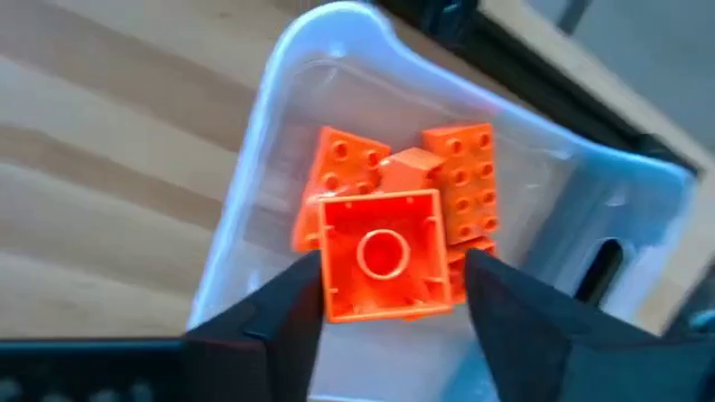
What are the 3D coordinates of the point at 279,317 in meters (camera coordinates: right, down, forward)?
(-0.015, 0.021, 0.064)

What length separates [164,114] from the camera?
174 millimetres

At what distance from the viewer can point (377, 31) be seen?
0.402ft

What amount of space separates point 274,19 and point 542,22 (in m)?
0.148

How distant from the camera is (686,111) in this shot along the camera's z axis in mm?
264

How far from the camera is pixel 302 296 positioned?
7.5 cm

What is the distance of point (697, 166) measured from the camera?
26.0 cm

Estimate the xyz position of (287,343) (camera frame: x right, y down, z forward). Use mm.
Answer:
(-14, 26, 67)

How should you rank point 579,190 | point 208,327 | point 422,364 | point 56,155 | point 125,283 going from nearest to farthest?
1. point 208,327
2. point 56,155
3. point 125,283
4. point 579,190
5. point 422,364

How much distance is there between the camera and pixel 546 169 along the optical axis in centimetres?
24.2

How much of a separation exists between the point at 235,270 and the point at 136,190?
0.067m

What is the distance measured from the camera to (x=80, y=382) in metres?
0.035

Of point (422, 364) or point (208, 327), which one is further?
point (422, 364)

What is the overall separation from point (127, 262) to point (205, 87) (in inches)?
3.99

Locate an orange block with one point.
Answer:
(380, 257)

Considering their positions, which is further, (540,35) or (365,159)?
(540,35)

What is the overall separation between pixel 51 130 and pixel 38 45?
36 millimetres

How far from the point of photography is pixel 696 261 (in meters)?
0.322
